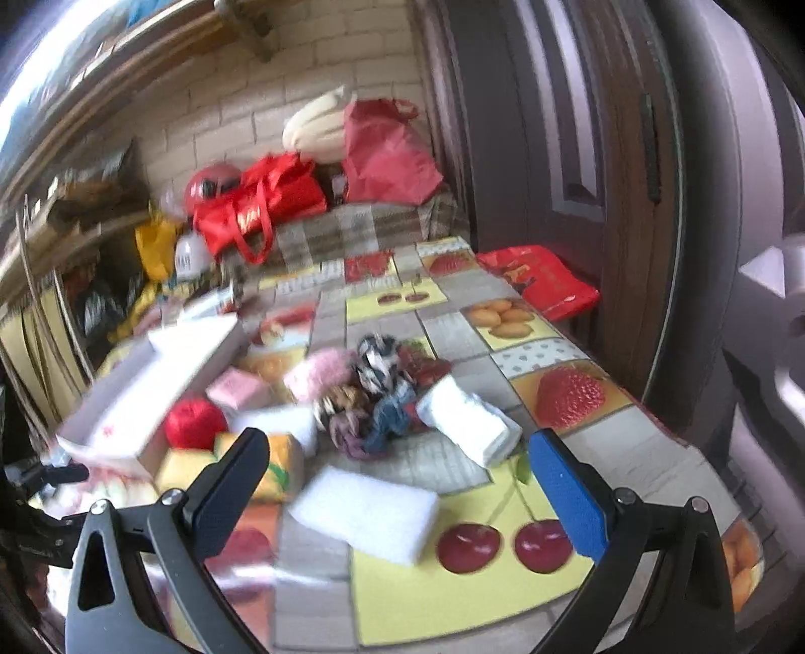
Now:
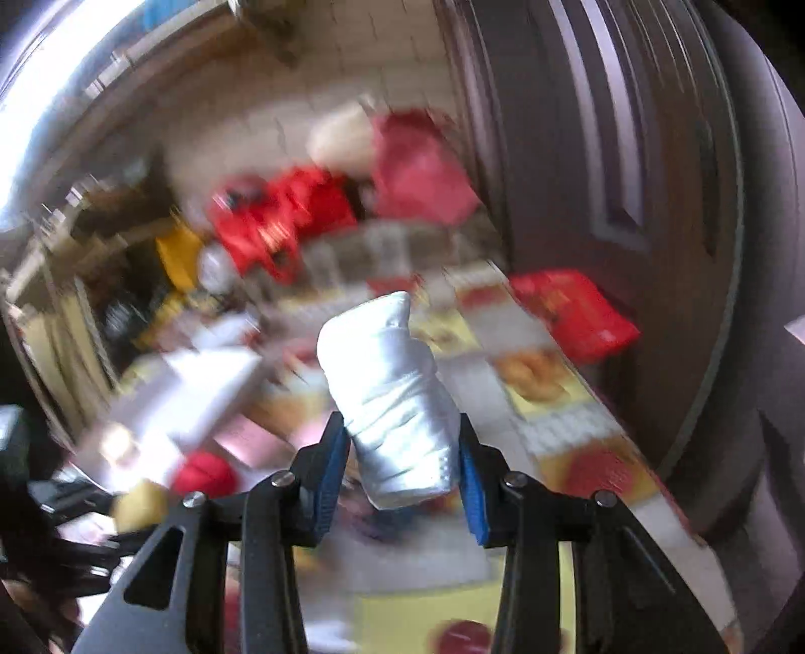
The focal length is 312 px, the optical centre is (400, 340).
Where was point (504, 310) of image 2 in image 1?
[471, 274]
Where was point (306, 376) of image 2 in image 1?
[286, 335]
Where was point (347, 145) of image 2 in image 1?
[322, 135]
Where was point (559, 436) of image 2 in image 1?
[531, 363]
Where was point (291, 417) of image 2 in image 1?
[274, 368]
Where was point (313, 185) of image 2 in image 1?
[286, 173]
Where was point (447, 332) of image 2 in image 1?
[420, 293]
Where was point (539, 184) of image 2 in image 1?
[501, 166]
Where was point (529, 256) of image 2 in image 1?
[493, 234]
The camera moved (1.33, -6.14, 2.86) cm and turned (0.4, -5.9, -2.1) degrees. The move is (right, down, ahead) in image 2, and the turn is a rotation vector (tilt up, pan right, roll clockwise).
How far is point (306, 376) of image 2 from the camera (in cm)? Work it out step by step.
In image 1: (286, 335)
Lens distortion: small
With the camera's turn undone = (286, 335) rotated by (-0.4, 5.9, 2.1) degrees = (321, 334)
Disparity in y = 334 - 376 = -42 px
Pixels from centre = 334 - 340 = -6 px
Depth = (focal length * move down - pixels from centre * move ahead) / disparity = (312 * (-6.14) - (-6) * 2.86) / (-42) = (-1915.68 - (-17.16)) / (-42) = -1898.52 / (-42) = 45.2 cm
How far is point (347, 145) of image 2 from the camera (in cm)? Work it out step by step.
In image 1: (322, 135)
Lens distortion: too large to triangulate
Depth: about 73.4 cm
